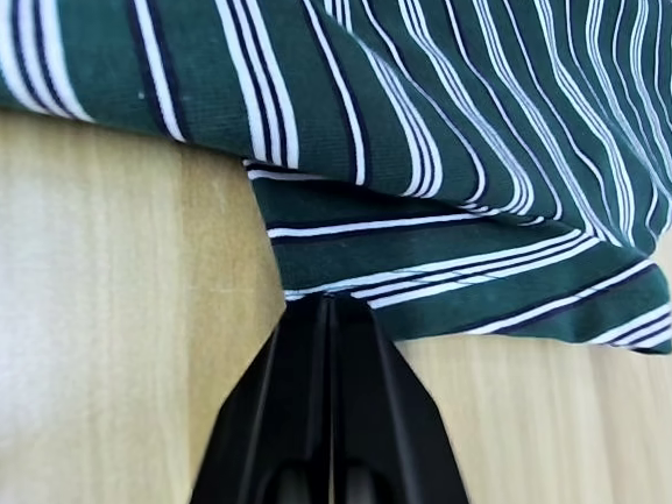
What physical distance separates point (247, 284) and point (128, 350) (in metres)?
0.033

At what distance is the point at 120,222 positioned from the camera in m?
0.089

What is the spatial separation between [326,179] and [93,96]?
0.061 m

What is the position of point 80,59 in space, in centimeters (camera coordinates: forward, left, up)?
(8.2, 5.8, 4.4)

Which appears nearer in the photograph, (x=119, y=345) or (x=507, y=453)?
(x=119, y=345)

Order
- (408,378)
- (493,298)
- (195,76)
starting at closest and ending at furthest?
(408,378), (195,76), (493,298)

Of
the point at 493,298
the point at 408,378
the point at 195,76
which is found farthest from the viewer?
the point at 493,298

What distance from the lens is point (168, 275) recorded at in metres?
0.092

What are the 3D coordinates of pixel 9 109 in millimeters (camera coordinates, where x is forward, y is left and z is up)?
(86, 79, 35)

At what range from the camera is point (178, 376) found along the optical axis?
0.090 metres

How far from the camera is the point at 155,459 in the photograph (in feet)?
0.277

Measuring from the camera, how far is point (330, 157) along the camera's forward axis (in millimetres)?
98

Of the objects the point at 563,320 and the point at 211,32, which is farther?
the point at 563,320

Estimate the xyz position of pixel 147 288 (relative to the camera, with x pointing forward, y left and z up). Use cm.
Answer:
(9.0, 4.9, -0.9)

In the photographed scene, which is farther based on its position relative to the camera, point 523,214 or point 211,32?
point 523,214

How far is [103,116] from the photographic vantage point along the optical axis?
0.087 m

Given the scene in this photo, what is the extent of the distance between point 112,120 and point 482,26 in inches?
6.06

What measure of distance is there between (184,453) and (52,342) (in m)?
0.041

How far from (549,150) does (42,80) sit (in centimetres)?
18.0

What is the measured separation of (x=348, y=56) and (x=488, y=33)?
97 millimetres

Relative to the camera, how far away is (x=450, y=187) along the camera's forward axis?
114 mm

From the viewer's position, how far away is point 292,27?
0.307ft

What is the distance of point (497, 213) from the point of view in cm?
13.0
